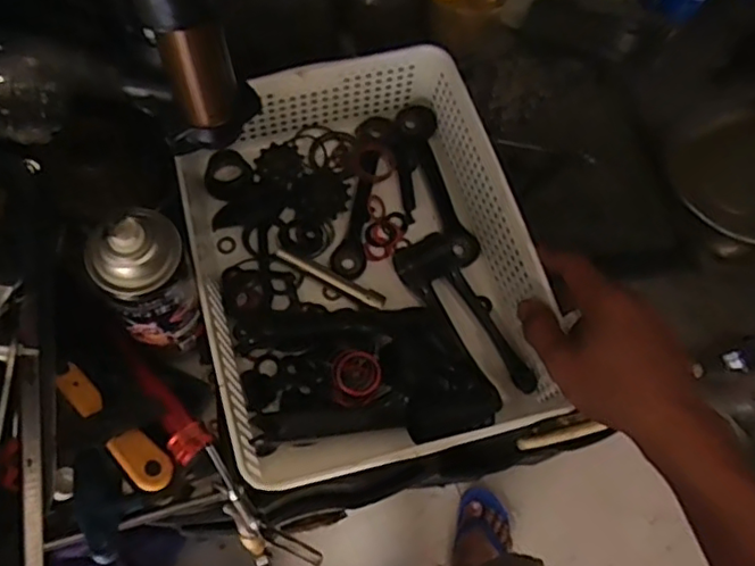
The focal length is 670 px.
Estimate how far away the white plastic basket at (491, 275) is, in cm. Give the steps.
Edges: (316, 63), (414, 459)
True size ~ 33.1 cm
Apparent size = sqrt((414 - 316)**2 + (459 - 63)**2) = 408 px
Distance from the camera = focal length * true size / apparent size = 670 * 33.1 / 408 = 54.4 cm
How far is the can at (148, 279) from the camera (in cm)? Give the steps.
Edges: (116, 219), (182, 350)
True size ~ 10.6 cm
Apparent size = sqrt((182 - 116)**2 + (350 - 219)**2) = 147 px
Distance from the camera = focal length * true size / apparent size = 670 * 10.6 / 147 = 48.3 cm
